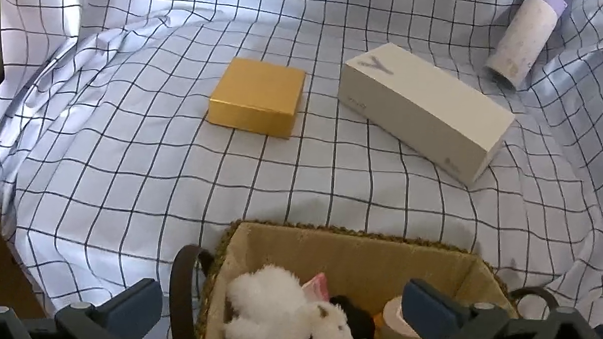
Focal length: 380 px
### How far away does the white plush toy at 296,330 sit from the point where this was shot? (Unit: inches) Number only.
7.2

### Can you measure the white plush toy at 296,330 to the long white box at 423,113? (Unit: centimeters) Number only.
25.6

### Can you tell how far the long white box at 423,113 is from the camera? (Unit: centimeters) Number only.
34.6

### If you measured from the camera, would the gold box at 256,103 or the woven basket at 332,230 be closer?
woven basket

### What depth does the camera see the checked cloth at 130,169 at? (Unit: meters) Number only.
0.345

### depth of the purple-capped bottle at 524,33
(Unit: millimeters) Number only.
431

